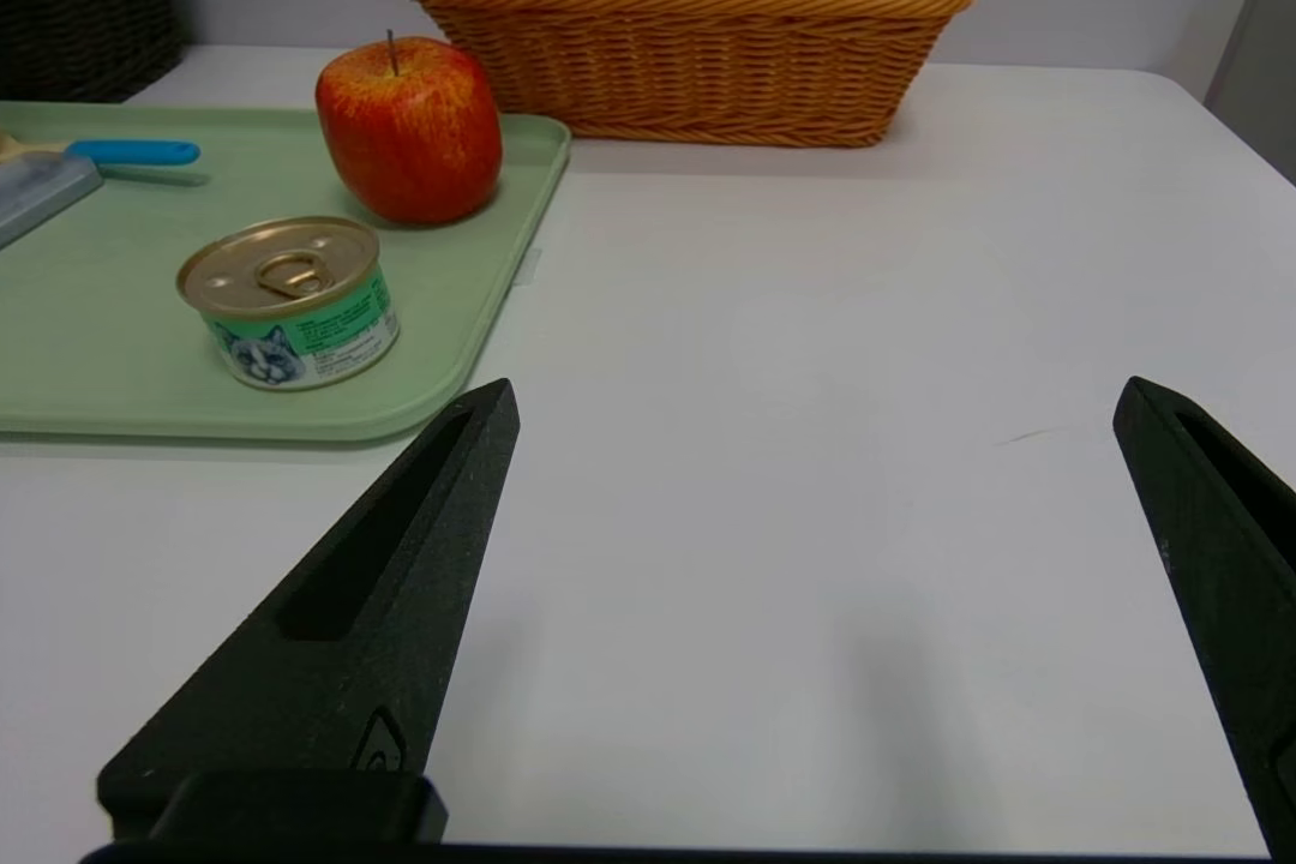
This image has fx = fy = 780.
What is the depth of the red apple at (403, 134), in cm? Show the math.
True size ≈ 7.3 cm
Edges: (330, 153), (495, 111)
Size in pixels = √((495 − 330)² + (153 − 111)²) = 170 px
Depth = focal length × true size ÷ size in pixels = 780 × 7.3 ÷ 170 = 33.5 cm
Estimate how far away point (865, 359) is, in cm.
30.4
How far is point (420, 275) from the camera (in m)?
0.339
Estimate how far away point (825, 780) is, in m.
0.181
